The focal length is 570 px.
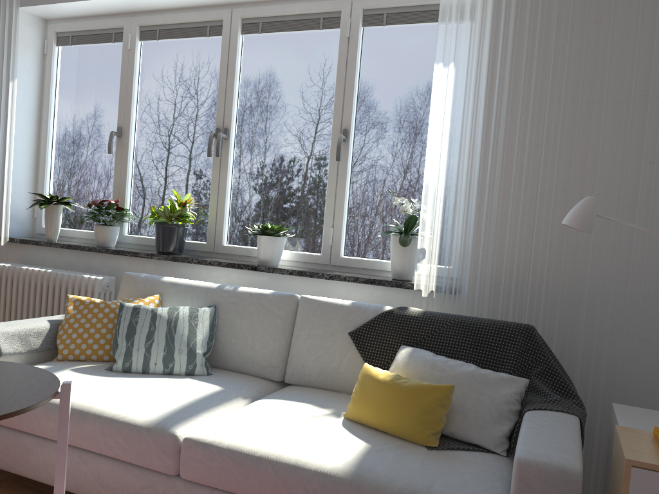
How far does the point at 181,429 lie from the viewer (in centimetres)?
195

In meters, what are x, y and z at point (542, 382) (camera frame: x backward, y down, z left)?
(-2.16, 0.47, -0.81)

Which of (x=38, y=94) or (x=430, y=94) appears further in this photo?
(x=38, y=94)

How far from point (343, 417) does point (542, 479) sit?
808 millimetres

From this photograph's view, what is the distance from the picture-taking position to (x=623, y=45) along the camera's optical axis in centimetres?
232

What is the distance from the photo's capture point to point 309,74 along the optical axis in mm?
3235

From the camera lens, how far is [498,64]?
2514 mm

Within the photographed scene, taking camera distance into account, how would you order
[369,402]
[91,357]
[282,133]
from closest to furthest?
[369,402], [91,357], [282,133]

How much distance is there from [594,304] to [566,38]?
112 centimetres

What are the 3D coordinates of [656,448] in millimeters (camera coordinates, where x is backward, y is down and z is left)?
(-1522, 510, -871)

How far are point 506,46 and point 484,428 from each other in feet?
5.33

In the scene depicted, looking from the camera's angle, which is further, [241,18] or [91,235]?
[91,235]

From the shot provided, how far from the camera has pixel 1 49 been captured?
369cm

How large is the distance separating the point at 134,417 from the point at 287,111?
1.95 m

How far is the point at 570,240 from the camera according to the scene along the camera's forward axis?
7.92 feet

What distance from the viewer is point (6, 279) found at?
352cm

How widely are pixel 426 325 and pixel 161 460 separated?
1143 millimetres

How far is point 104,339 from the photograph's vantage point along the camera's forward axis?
263 cm

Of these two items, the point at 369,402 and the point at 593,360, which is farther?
the point at 593,360

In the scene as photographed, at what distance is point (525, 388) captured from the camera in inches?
81.1

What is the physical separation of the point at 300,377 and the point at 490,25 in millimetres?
1783

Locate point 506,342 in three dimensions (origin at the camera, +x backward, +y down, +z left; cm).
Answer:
(-225, 34, -70)

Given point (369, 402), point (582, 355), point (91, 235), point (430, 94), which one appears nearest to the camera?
point (369, 402)
